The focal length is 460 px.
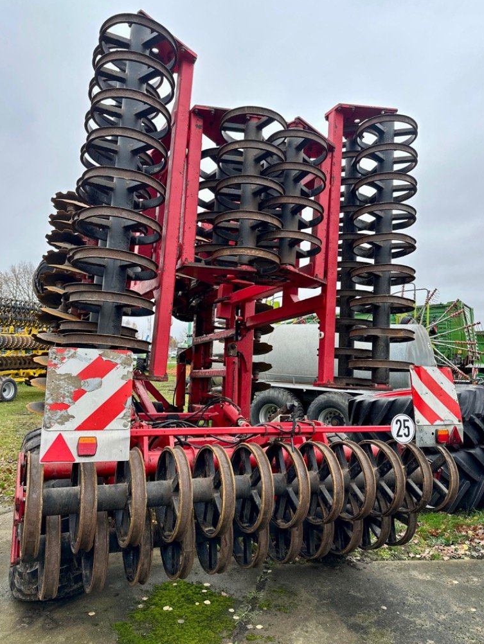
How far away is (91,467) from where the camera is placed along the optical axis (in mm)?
2140

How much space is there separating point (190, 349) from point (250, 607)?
3241 millimetres

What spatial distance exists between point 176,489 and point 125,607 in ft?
3.25

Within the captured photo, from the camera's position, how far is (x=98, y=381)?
2.26m

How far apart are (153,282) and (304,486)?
210cm

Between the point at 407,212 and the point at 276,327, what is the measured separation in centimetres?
706

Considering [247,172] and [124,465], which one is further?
[247,172]

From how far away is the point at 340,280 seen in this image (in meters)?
4.23

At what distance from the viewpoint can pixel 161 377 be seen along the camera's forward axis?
3288 millimetres

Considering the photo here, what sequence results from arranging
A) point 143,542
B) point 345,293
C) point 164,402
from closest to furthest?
1. point 143,542
2. point 345,293
3. point 164,402

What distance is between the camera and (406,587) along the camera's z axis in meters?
3.00

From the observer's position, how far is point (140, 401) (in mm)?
3989

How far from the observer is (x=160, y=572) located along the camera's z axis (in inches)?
123

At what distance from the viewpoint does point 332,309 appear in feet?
12.6

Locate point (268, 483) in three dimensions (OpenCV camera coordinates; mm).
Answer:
(135, 803, 2288)

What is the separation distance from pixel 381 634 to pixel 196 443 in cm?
145

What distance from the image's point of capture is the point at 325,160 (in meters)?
3.89

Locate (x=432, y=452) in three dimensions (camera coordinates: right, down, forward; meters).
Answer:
(1.79, 1.23, 4.32)

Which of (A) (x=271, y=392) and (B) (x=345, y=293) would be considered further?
(A) (x=271, y=392)

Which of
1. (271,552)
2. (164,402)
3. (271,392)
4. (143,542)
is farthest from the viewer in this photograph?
(271,392)

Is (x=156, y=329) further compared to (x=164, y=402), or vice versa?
(x=164, y=402)

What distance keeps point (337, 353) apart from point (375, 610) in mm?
1937

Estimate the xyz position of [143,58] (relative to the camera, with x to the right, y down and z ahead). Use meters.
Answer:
(-0.70, -1.88, 3.31)
